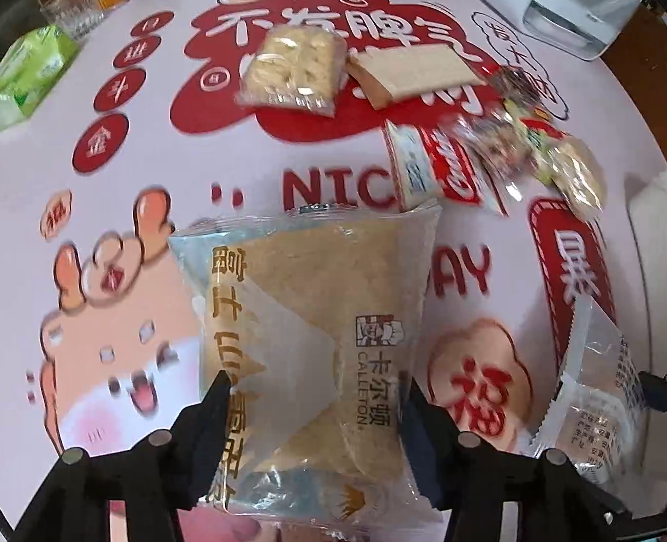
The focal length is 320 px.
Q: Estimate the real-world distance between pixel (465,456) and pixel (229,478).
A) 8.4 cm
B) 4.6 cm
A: A
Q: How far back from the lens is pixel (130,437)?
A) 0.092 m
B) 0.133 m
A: B
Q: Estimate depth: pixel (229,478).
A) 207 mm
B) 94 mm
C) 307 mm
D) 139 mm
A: B
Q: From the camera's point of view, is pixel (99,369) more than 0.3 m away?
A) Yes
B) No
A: B
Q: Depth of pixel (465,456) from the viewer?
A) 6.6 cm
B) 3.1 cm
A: A
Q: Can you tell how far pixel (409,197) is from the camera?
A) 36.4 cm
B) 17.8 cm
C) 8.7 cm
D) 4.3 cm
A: B
